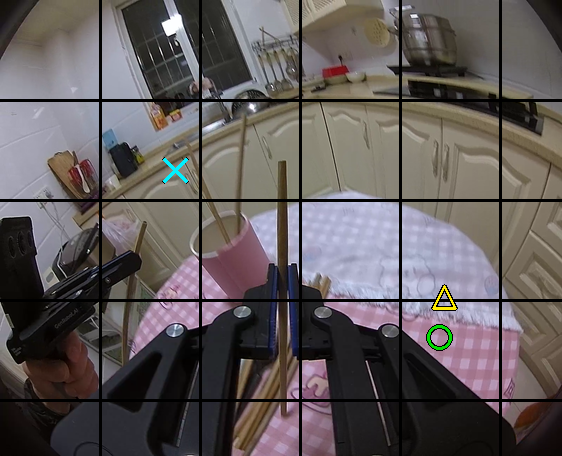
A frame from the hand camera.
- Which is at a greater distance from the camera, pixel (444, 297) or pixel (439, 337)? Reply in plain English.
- Pixel (444, 297) is the farther one.
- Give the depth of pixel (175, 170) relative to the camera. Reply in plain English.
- 1064 millimetres.
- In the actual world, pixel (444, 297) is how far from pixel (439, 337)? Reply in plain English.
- It comes to 51 millimetres.
